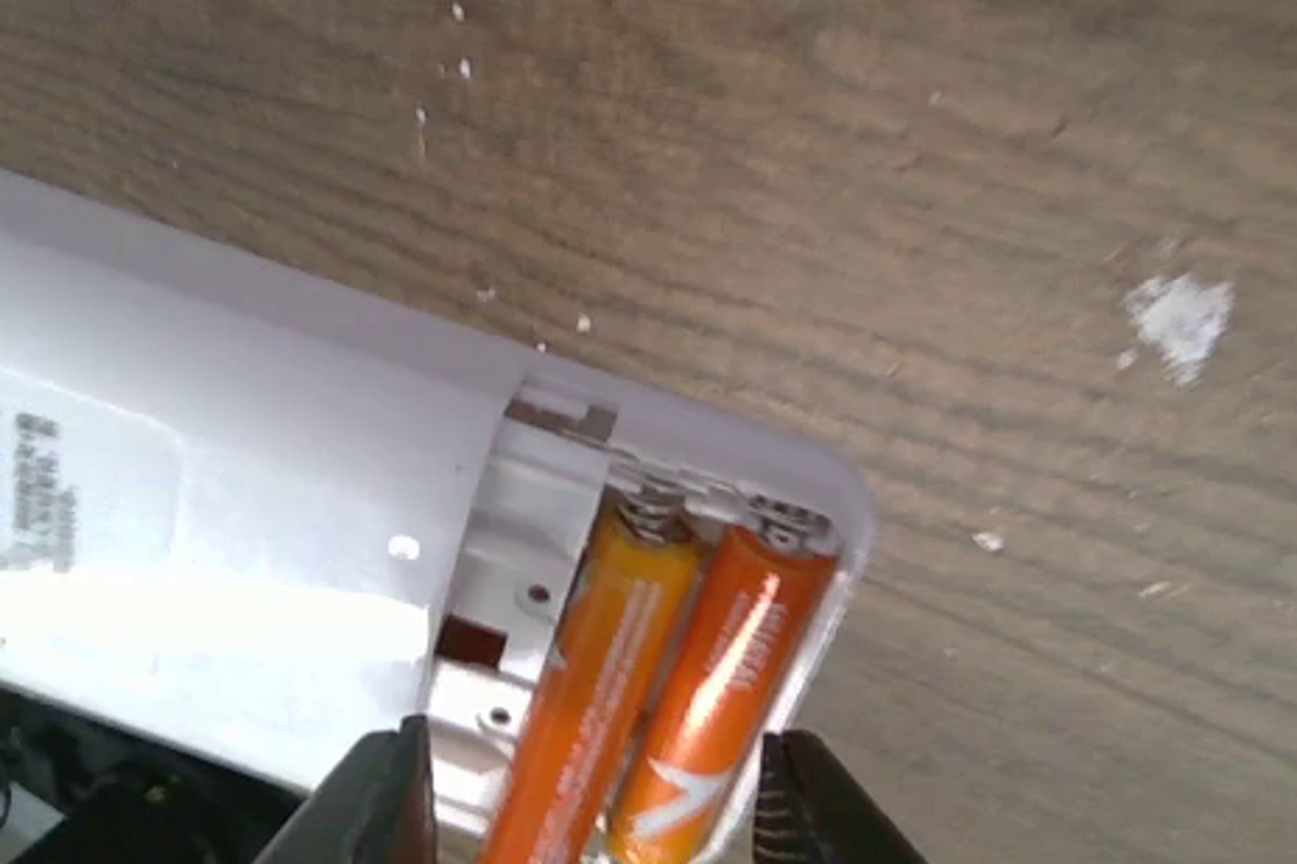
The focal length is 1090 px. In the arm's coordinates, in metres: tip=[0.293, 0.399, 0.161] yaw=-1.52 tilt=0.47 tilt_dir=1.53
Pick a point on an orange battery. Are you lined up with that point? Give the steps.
Orange battery: at (638, 577)
Where the gripper would land: (683, 729)
Gap right in the picture ~ -0.004 m
Gap up in the picture ~ 0.016 m
Picture right, in the arm's axes = (cos(yaw), sin(yaw)) = (cos(-1.52), sin(-1.52)) = (0.051, -0.999)
Picture up, in the arm's axes = (-sin(yaw), cos(yaw)) = (0.999, 0.051)
Move = gap right * picture right + gap up * picture up = -0.004 * (0.051, -0.999) + 0.016 * (0.999, 0.051) = (0.016, 0.005) m
Goal = tip + move = (0.293, 0.399) + (0.016, 0.005) = (0.309, 0.404) m
Distance to move = sqrt(0.016**2 + 0.005**2) = 0.017 m
Lined up (within 0.02 m)? 0.017 < 0.02, so yes
